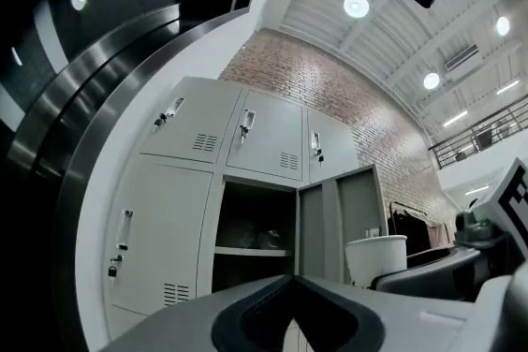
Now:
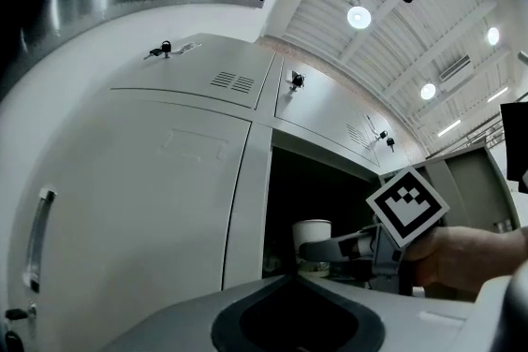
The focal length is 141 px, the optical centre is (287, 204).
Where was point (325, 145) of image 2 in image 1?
[253, 177]
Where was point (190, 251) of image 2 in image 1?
[191, 228]
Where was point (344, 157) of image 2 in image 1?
[266, 182]
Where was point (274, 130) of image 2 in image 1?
[225, 176]
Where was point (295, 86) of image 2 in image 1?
[244, 133]
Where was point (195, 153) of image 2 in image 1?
[190, 194]
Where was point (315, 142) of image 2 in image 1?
[247, 177]
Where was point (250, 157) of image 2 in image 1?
[211, 193]
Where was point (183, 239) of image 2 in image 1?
[189, 225]
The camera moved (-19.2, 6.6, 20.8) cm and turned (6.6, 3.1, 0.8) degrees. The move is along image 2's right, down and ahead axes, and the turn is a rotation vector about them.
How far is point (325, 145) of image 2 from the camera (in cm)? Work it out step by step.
In image 1: (253, 177)
Lens distortion: small
With the camera's turn undone = (253, 177) rotated by (-6.6, -3.1, -0.8) degrees = (245, 194)
Disparity in x = 245 - 325 = -80 px
Pixels from centre = 245 - 287 = -42 px
Depth = (focal length * move right - pixels from centre * move ahead) / disparity = (141 * (-19.2) - (-42) * 20.8) / (-80) = (-2707.2 - (-873.6)) / (-80) = -1833.6 / (-80) = 22.9 cm
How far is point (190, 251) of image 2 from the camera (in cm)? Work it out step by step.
In image 1: (191, 228)
Lens distortion: too large to triangulate
Depth by eye ~ 9.2 cm
